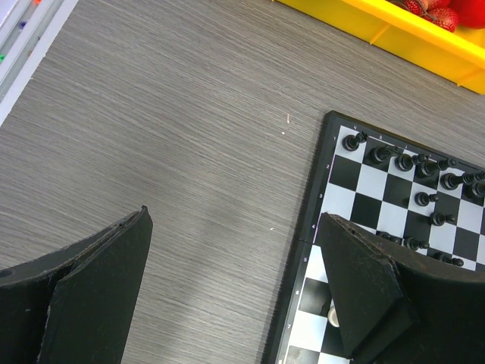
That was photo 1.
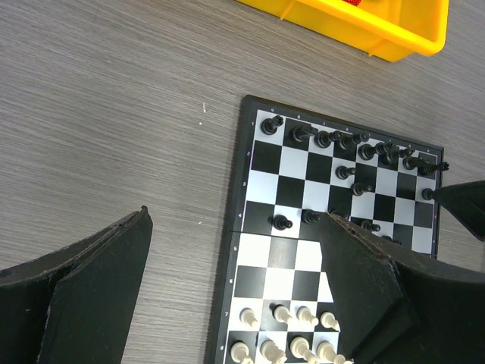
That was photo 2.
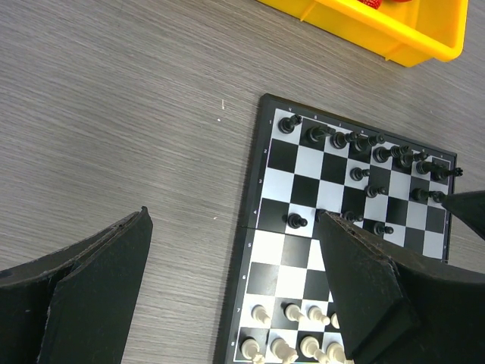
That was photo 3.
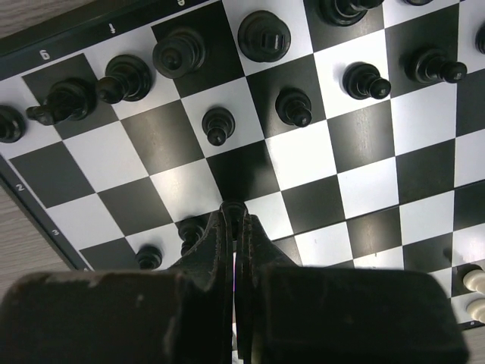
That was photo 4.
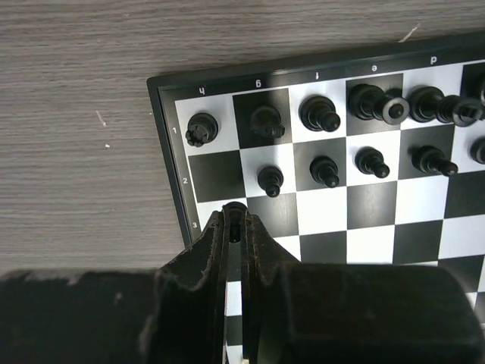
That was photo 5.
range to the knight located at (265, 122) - 14.7 cm
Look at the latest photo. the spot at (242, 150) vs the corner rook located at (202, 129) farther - The spot at (242, 150)
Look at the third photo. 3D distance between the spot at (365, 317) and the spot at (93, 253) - 8.9 cm
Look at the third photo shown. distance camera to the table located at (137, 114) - 28.3 cm
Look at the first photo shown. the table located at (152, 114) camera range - 29.1 cm
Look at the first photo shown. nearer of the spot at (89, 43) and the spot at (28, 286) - The spot at (28, 286)
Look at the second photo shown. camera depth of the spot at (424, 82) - 40.5 cm
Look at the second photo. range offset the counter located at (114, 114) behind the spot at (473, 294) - 22.6 cm
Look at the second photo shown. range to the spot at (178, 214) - 29.2 cm
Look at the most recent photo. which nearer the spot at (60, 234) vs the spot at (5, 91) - The spot at (5, 91)
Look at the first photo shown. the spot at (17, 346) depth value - 6.1 cm
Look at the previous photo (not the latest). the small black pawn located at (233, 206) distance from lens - 15.6 cm
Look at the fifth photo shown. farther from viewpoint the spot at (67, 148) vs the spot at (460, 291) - The spot at (67, 148)
